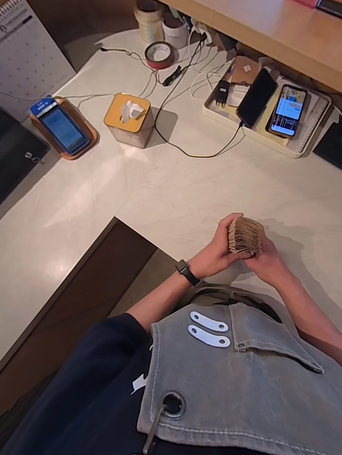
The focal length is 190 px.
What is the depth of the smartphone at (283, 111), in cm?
58.9
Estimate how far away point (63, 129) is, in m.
0.590
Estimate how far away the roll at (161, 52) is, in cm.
69.1
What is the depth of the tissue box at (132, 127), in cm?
59.3
